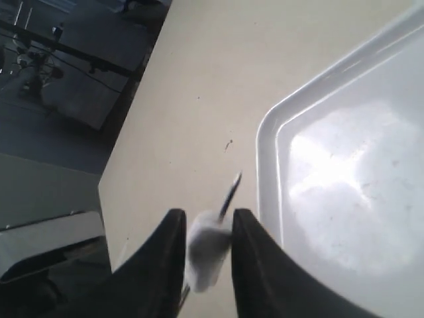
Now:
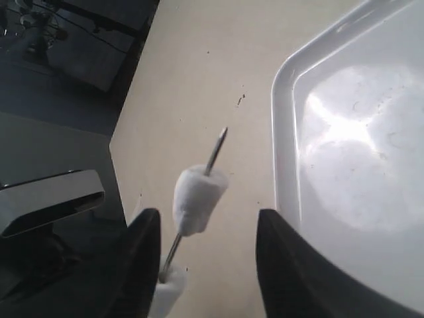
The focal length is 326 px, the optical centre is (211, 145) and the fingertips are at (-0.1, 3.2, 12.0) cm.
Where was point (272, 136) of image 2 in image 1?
[257, 182]
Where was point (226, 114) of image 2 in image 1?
[214, 159]
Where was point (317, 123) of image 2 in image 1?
[298, 172]
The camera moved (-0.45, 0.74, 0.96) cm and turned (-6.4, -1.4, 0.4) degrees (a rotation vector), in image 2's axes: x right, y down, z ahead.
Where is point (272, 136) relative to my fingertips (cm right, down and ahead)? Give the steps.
In image 1: (257, 182)
Lens distortion: small
With the camera's turn undone = (257, 182) rotated by (6.4, 1.4, -0.4) degrees = (265, 145)
Disparity in y = 145 − 136 = 9 px, too small to triangulate
Depth ≈ 26.5 cm
Right of the camera = (x − centre x) × depth ÷ focal length = (272 − 211) × 26.5 ÷ 326 = 5.0 cm
Down from the camera = (y − centre y) × depth ÷ focal length = (136 − 145) × 26.5 ÷ 326 = -0.7 cm
From the fingertips = (right, down, depth) − fingertips = (5.0, -0.7, 26.5) − (-0.1, 3.2, 12.0) = (5.1, -3.9, 14.5) cm
If I closed now, would that point be between the fingertips? no
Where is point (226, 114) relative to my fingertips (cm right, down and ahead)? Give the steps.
In image 1: (214, 159)
Lens distortion: small
With the camera's turn undone = (214, 159) rotated by (6.4, 1.4, -0.4) degrees = (222, 122)
Disparity in y = 122 − 114 = 8 px, too small to triangulate
Depth ≈ 35.7 cm
Right of the camera = (x − centre x) × depth ÷ focal length = (226 − 211) × 35.7 ÷ 326 = 1.6 cm
Down from the camera = (y − centre y) × depth ÷ focal length = (114 − 145) × 35.7 ÷ 326 = -3.4 cm
From the fingertips = (right, down, depth) − fingertips = (1.6, -3.4, 35.7) − (-0.1, 3.2, 12.0) = (1.7, -6.6, 23.7) cm
If I closed now, would that point be between the fingertips? no
